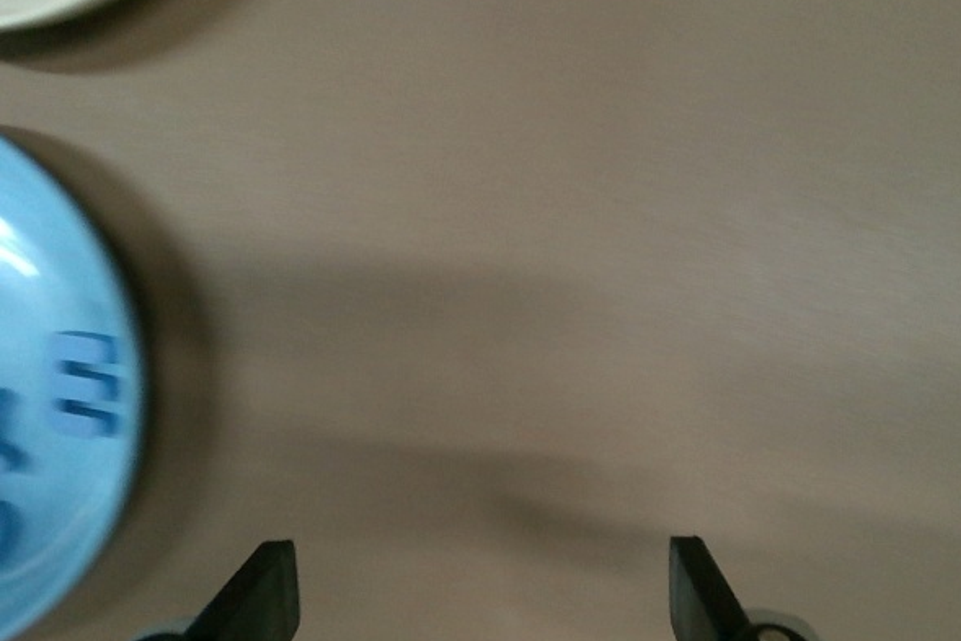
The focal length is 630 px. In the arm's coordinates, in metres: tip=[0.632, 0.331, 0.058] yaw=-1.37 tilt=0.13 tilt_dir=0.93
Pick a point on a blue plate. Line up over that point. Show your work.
Blue plate: pixel (70, 348)
Going straight down, the gripper lands at: (509, 479)
Error right in the picture ≈ -0.164 m
Error up in the picture ≈ 0.049 m
Picture right, in the arm's axes = (cos(yaw), sin(yaw)) = (cos(-1.37), sin(-1.37)) = (0.199, -0.980)
Picture up, in the arm's axes = (-sin(yaw), cos(yaw)) = (0.980, 0.199)
Move = error right × picture right + error up × picture up = -0.164 × (0.199, -0.980) + 0.049 × (0.980, 0.199) = (0.015, 0.170) m
New position = tip + move = (0.632, 0.331) + (0.015, 0.170) = (0.647, 0.501) m
Distance to move = √(0.015² + 0.170²) = 0.171 m
Lined up already (within 0.02 m)? 0.171 ≥ 0.02, so no
